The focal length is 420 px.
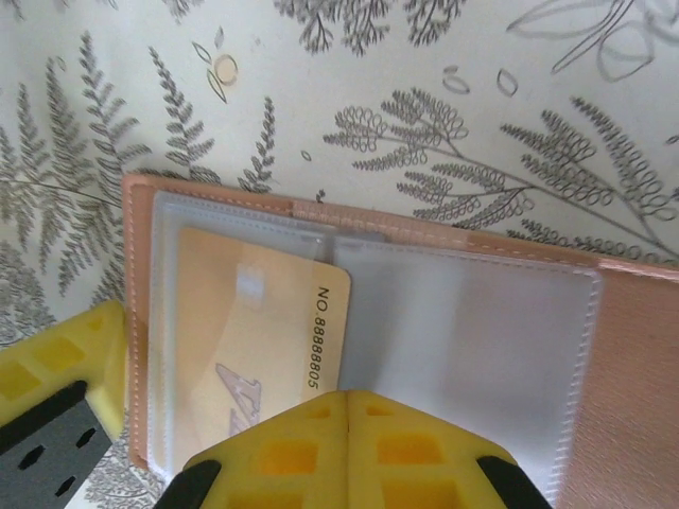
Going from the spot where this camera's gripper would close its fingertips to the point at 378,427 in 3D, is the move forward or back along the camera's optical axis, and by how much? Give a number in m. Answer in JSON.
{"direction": "back", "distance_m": 0.020}

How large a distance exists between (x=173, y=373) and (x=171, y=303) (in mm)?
24

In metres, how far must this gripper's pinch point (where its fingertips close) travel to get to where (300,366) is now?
0.023

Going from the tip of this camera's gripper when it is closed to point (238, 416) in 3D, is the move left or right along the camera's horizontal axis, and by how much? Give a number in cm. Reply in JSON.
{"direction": "left", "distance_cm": 3.3}

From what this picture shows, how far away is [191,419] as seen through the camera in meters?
0.136

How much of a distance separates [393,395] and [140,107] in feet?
0.366

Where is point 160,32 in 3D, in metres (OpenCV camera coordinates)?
(-0.052, -0.064, 0.118)

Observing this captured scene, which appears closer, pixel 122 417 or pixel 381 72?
pixel 381 72

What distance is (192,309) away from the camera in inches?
4.97

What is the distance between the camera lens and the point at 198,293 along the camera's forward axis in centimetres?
12.4

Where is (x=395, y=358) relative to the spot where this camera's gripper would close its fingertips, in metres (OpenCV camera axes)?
(0.012, -0.010, 0.009)

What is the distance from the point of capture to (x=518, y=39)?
83 mm

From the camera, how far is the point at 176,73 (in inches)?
4.66

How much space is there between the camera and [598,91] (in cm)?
7.9

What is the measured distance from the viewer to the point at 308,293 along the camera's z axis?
0.108 meters

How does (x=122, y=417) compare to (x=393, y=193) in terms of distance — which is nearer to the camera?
(x=393, y=193)

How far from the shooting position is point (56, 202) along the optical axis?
5.85 inches

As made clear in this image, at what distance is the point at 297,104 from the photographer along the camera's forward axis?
4.13 inches

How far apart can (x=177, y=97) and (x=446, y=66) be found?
7.7cm

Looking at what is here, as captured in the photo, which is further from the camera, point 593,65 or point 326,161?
point 326,161

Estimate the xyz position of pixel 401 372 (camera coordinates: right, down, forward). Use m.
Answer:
(0.015, 0.029, 0.102)

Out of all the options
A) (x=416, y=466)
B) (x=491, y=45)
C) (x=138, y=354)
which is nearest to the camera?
(x=416, y=466)

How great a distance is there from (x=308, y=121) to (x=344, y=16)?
0.083 feet

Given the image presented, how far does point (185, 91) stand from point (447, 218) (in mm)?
83

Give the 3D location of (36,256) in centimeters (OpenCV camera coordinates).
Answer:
(-11.9, 0.1, 15.9)

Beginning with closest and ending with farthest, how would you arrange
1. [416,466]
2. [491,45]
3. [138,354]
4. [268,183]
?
[416,466], [491,45], [268,183], [138,354]

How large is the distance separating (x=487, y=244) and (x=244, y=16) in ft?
0.277
